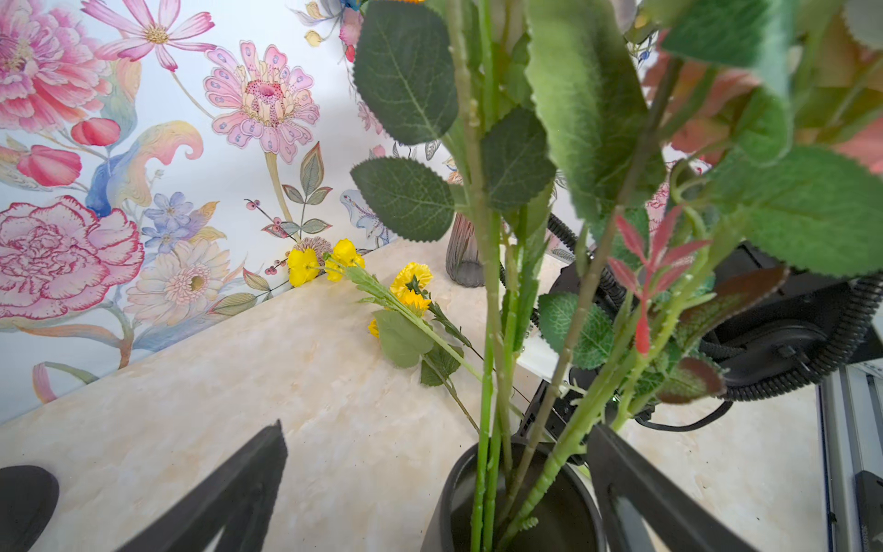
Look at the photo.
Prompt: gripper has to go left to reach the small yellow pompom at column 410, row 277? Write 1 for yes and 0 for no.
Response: 1

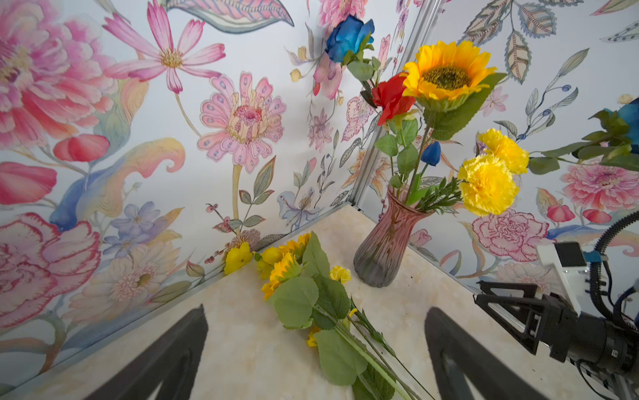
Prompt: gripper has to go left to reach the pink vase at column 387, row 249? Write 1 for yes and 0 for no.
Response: 0

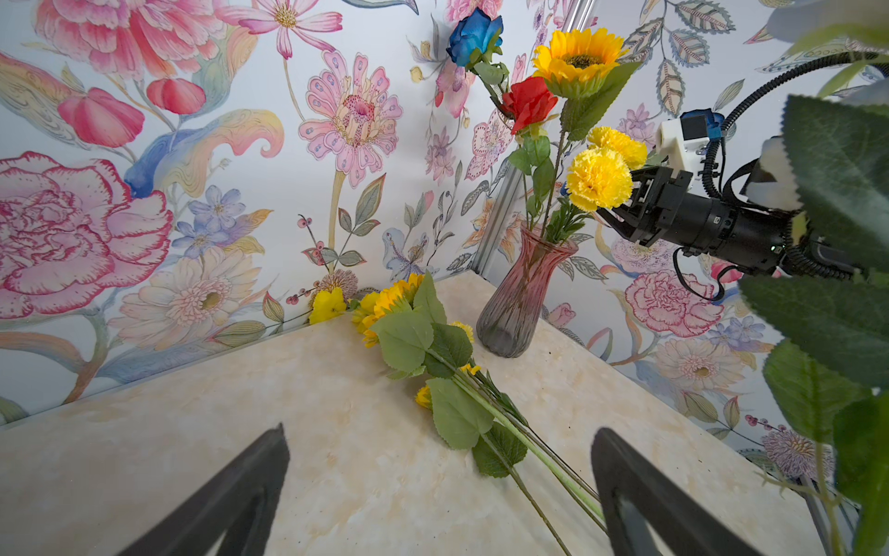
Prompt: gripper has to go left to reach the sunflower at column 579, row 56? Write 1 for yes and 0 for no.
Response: 0

